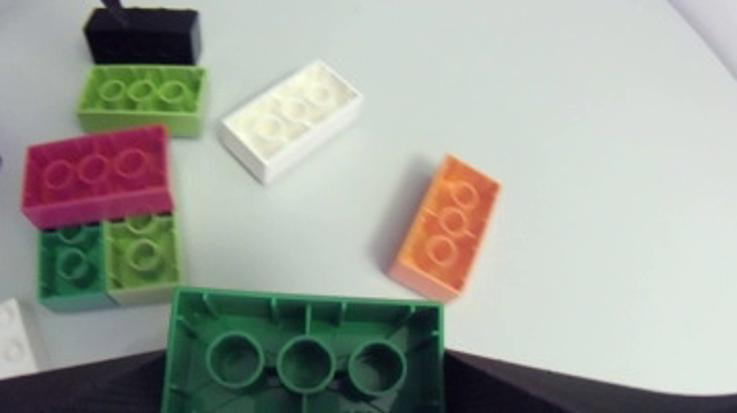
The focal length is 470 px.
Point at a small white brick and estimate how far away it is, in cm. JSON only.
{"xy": [283, 124], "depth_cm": 21.4}
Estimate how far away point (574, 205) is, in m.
0.241
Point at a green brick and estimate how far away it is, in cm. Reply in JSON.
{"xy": [294, 364], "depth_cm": 10.7}
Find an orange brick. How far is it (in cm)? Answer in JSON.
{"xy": [440, 244], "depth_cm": 20.1}
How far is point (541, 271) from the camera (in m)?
0.222
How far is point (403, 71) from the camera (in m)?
0.263
